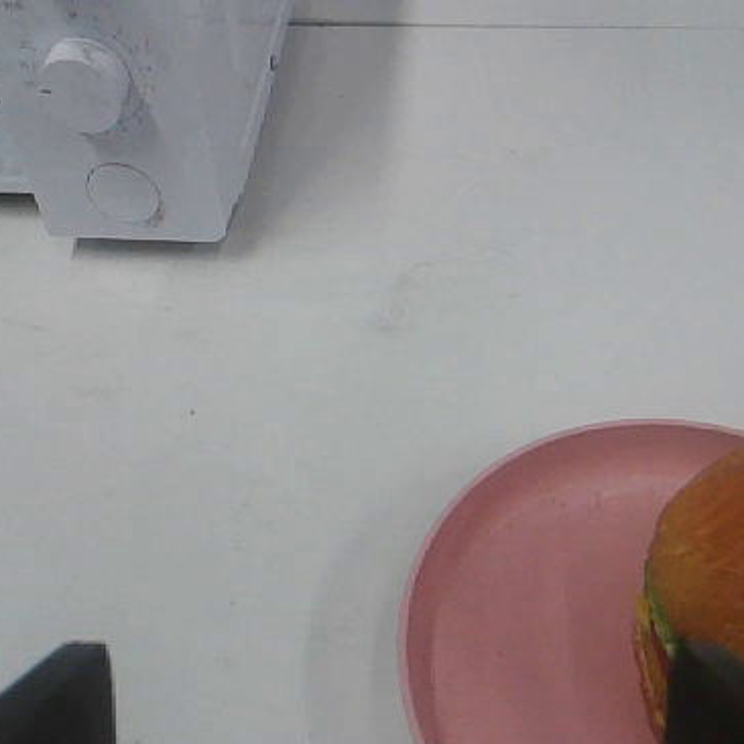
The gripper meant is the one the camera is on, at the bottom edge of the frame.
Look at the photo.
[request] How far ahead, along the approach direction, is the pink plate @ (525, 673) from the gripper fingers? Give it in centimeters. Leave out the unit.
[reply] 22
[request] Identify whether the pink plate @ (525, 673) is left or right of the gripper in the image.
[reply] right
